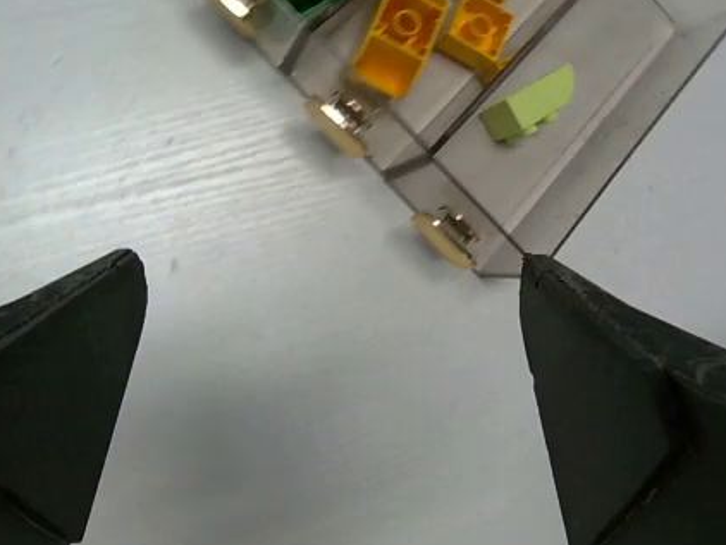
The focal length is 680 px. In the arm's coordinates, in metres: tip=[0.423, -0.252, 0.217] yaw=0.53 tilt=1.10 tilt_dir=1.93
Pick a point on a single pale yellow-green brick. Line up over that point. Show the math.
Single pale yellow-green brick: at (530, 104)
Going straight down, the gripper lands at: (220, 297)
Gap right in the picture ≈ 0.158 m
Gap up in the picture ≈ 0.103 m
Picture right, in the arm's axes = (cos(yaw), sin(yaw)) = (cos(0.53), sin(0.53)) = (0.863, 0.506)
Picture up, in the arm's axes = (-sin(yaw), cos(yaw)) = (-0.506, 0.863)
Move = gap right × picture right + gap up × picture up = 0.158 × (0.863, 0.506) + 0.103 × (-0.506, 0.863) = (0.084, 0.169) m
Target = tip + move = (0.423, -0.252) + (0.084, 0.169) = (0.507, -0.083) m
Distance to move = √(0.084² + 0.169²) = 0.189 m
Already lined up (within 0.02 m)? 0.189 ≥ 0.02, so no
